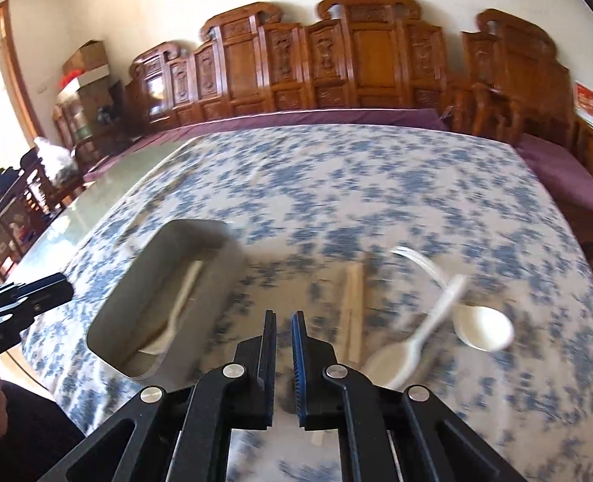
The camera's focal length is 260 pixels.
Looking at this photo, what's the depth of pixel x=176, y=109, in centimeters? 146.5 cm
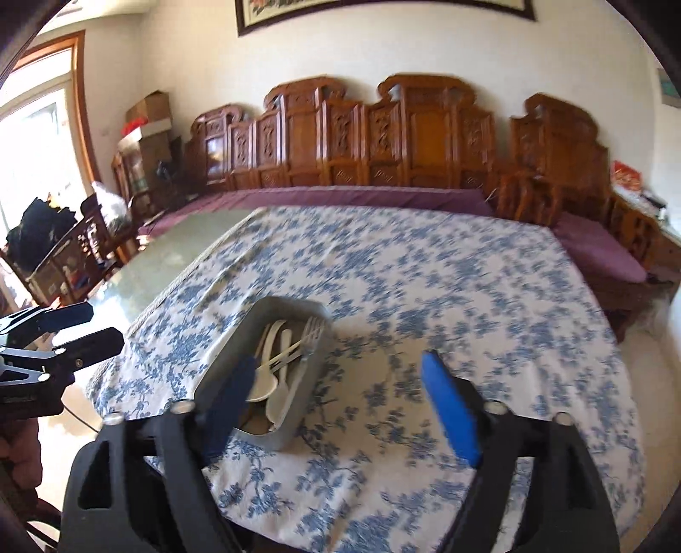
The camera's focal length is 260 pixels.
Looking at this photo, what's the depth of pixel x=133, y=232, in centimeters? 140.9 cm
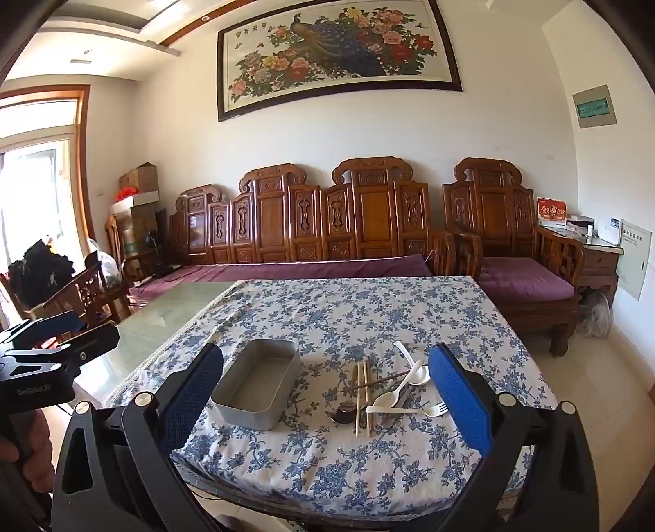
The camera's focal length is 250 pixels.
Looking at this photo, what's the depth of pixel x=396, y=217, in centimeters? 151.3 cm
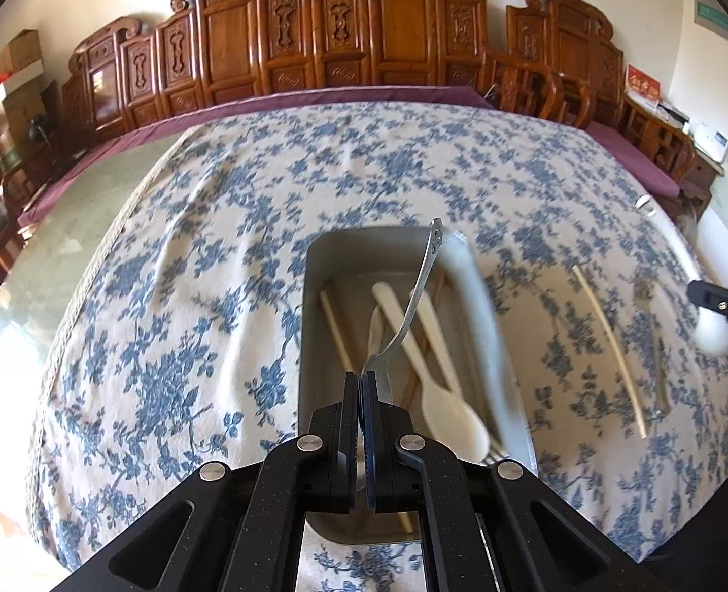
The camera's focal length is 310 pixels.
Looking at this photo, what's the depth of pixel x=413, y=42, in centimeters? 92.5 cm
